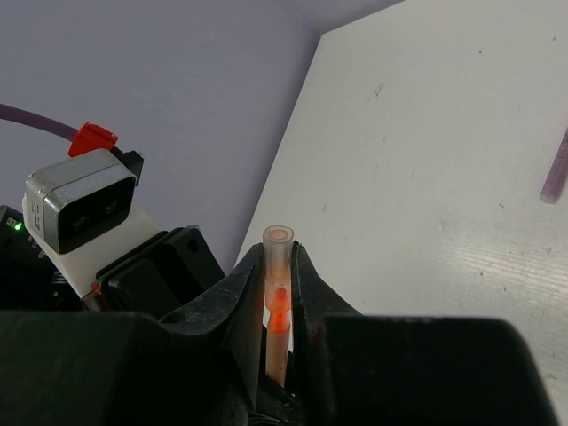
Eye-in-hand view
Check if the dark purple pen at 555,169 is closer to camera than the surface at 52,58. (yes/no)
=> Yes
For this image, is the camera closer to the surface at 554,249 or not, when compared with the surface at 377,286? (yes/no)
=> Yes
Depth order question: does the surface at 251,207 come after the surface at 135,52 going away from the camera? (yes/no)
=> Yes
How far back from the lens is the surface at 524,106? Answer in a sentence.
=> Looking through the camera, the surface at 524,106 is about 37.9 cm away.
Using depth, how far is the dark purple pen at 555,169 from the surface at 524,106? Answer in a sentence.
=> The dark purple pen at 555,169 and the surface at 524,106 are 8.6 cm apart.
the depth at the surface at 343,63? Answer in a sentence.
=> The surface at 343,63 lies at roughly 68.4 cm from the camera.
